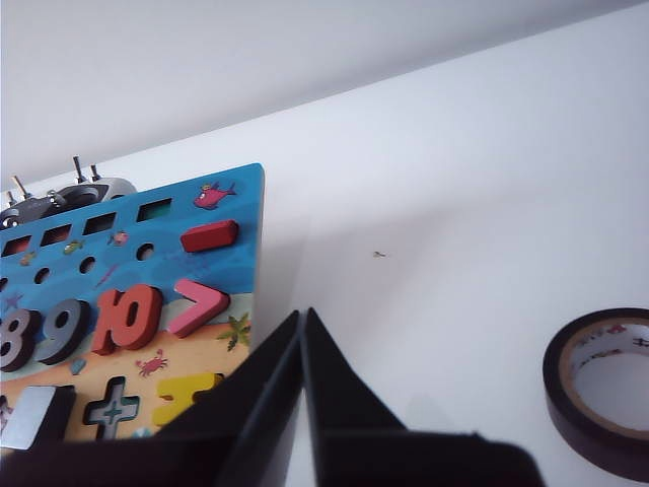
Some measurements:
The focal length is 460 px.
(1) Is the spot at 293,114 less than 0.2m out from the lens?
(1) Yes (2) No
Solution: 2
(2) Need the closer of the spot at 182,298 and the spot at 492,33 to the camera.
(1) the spot at 182,298 (2) the spot at 492,33
Solution: 1
(3) In this picture, how far from the camera is the spot at 453,78?
(1) 0.45m (2) 0.78m
Solution: 1
